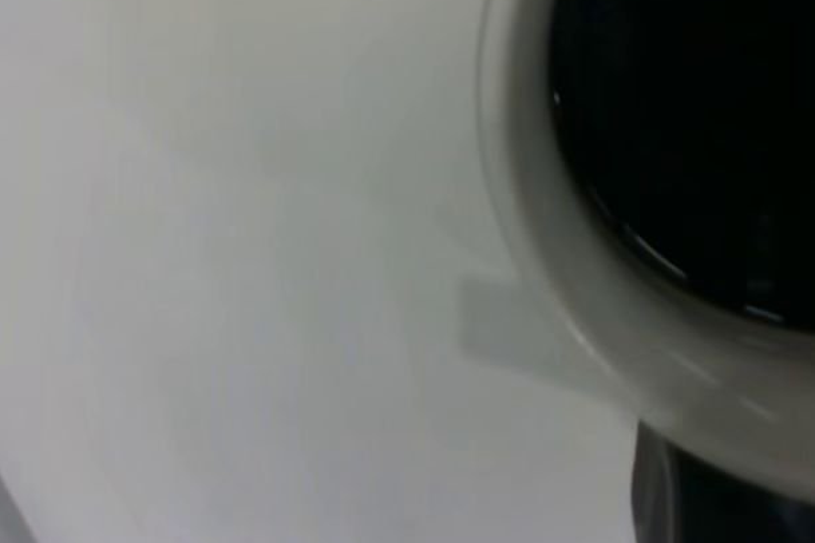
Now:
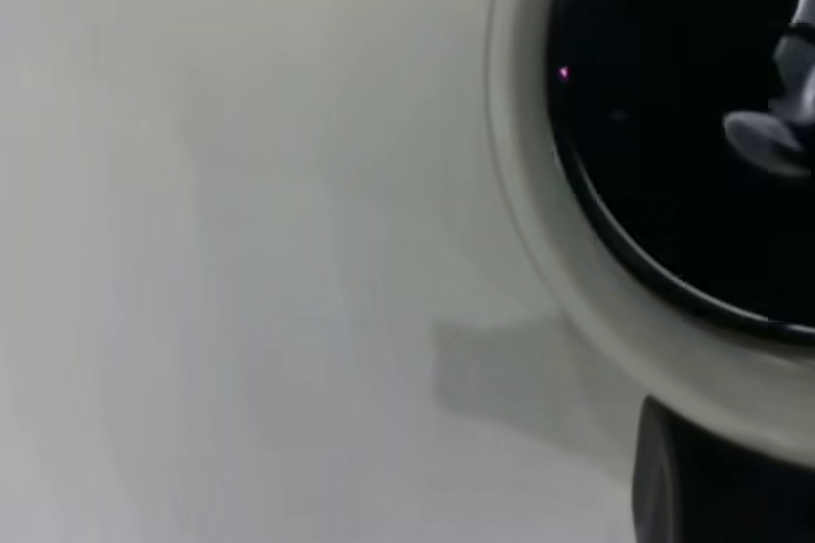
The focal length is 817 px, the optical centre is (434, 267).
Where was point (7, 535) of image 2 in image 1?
out of view
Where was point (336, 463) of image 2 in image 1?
out of view
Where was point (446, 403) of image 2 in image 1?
out of view
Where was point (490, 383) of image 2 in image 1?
out of view
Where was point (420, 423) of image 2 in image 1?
out of view
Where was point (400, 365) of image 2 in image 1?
out of view
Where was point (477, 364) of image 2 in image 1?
out of view
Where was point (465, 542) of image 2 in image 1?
out of view
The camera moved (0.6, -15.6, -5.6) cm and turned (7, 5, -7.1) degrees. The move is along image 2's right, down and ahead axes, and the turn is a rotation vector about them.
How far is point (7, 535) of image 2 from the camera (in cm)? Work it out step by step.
In image 1: out of view, so can't triangulate
Depth by eye ≈ 27.3 cm
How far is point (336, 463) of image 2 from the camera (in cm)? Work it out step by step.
In image 1: out of view, so can't triangulate
Depth by eye ≈ 22.6 cm
